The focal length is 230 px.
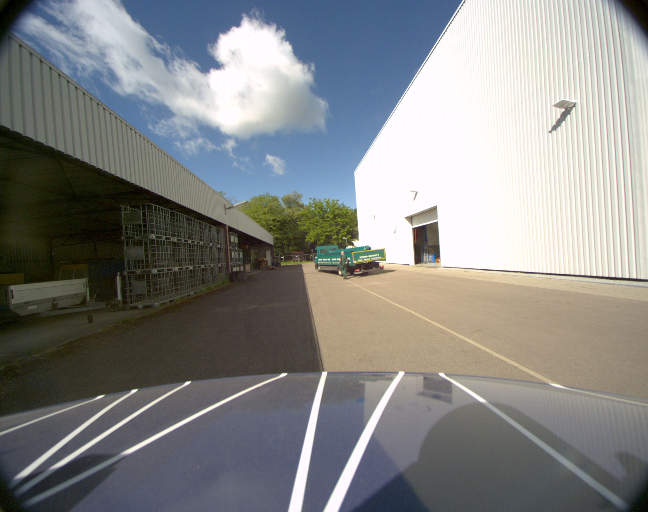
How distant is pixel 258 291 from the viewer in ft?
37.4

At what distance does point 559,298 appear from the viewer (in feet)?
20.6

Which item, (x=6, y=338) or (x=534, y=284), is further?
(x=534, y=284)

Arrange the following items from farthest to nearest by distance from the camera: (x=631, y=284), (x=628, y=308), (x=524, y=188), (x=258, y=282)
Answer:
(x=258, y=282) > (x=524, y=188) > (x=631, y=284) > (x=628, y=308)

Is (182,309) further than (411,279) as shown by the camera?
No

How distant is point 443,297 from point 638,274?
5.13 metres

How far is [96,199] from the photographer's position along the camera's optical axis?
1101 centimetres

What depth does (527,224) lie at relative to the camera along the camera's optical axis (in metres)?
9.53

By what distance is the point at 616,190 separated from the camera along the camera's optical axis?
22.3 ft

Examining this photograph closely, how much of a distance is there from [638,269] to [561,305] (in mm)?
3173

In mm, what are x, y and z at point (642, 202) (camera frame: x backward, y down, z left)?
(-6280, -1556, -8757)

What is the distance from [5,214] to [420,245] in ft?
92.6

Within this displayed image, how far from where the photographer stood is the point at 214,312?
24.4ft

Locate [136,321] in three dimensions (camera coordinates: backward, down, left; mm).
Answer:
(-6492, 1795, 5390)

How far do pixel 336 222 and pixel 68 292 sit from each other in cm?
4962

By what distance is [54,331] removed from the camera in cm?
588

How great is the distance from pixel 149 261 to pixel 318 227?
1715 inches

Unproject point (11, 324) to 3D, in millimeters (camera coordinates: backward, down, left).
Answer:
(-5339, 1544, 7359)

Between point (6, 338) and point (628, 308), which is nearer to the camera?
point (628, 308)

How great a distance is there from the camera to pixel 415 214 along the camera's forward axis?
785 inches

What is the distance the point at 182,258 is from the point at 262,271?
63.4 feet

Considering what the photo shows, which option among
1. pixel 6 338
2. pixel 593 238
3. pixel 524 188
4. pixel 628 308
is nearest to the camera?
pixel 628 308

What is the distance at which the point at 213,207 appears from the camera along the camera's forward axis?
42.7ft
